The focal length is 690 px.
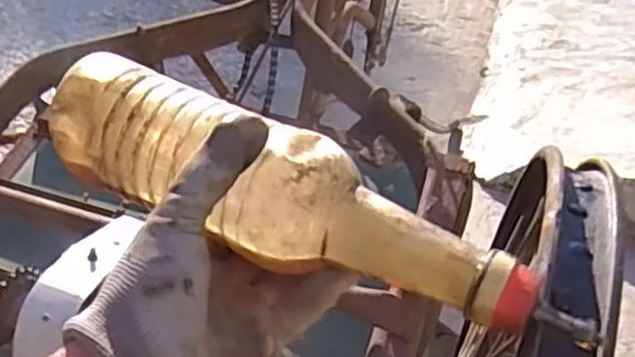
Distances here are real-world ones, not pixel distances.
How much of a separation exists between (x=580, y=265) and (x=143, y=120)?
24.8 centimetres

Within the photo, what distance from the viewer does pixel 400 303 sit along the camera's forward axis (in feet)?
2.209

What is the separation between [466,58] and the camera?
2.523 m

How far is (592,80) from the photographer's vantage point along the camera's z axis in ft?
7.056

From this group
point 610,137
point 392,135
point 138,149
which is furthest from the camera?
point 610,137

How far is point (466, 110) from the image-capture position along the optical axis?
7.087ft

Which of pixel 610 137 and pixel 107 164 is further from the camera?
pixel 610 137

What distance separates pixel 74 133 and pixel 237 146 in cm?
12.7

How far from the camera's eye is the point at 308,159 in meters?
0.351

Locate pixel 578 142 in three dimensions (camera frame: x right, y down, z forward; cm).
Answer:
(64.2, -8.6, 180.4)

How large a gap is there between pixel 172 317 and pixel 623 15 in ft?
9.008

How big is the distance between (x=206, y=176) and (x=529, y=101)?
1874 millimetres

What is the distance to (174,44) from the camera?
986 millimetres

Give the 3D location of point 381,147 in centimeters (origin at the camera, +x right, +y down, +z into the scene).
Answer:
(8.3, -4.0, 94.8)

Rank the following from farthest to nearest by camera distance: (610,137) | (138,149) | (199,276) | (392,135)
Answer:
(610,137) → (392,135) → (138,149) → (199,276)

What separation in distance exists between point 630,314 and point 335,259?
122.7 cm

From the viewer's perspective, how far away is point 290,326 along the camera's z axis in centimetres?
36.7

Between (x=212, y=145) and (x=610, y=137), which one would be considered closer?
(x=212, y=145)

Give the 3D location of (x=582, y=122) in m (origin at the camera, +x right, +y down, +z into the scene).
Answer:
(0.686, -0.141, 1.905)

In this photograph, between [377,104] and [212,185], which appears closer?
[212,185]

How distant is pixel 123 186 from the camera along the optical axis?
39.8cm

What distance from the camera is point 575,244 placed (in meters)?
0.390

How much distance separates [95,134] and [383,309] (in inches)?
14.47
